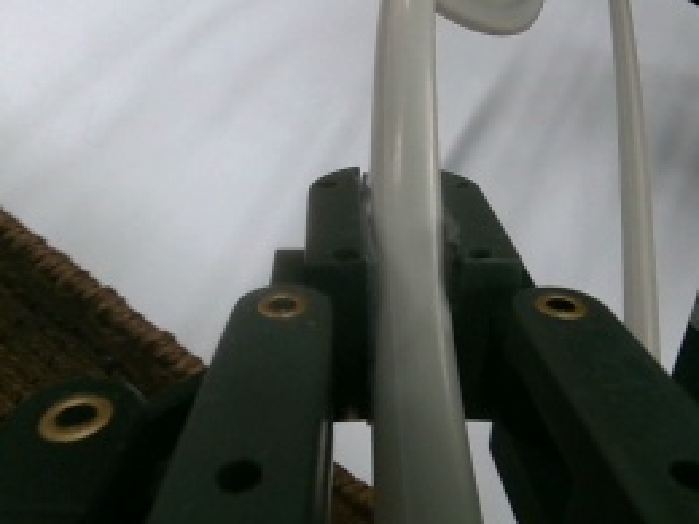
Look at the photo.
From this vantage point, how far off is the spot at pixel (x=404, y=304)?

8.6 cm.

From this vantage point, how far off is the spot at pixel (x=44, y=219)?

31.1 cm.

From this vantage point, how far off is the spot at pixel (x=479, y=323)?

8.9 cm.

